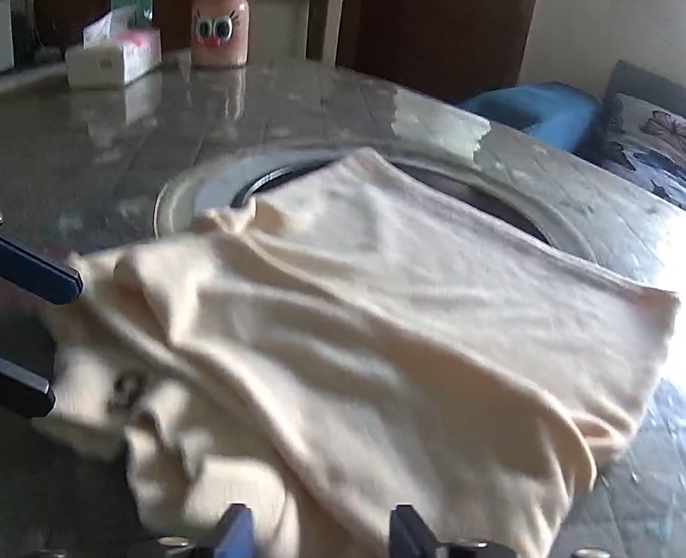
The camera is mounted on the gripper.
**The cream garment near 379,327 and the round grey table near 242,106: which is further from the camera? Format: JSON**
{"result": "round grey table"}

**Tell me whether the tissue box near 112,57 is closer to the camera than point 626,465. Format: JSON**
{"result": false}

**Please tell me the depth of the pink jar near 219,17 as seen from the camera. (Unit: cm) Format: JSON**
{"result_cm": 72.2}

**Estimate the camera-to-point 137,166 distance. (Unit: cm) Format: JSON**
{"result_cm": 44.0}

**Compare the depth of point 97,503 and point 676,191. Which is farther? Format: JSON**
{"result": "point 676,191"}

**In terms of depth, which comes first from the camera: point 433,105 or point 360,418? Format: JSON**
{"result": "point 360,418"}

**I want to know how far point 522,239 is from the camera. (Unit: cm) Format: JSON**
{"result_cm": 40.3}

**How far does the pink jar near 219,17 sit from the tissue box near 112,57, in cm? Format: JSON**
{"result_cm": 16.8}

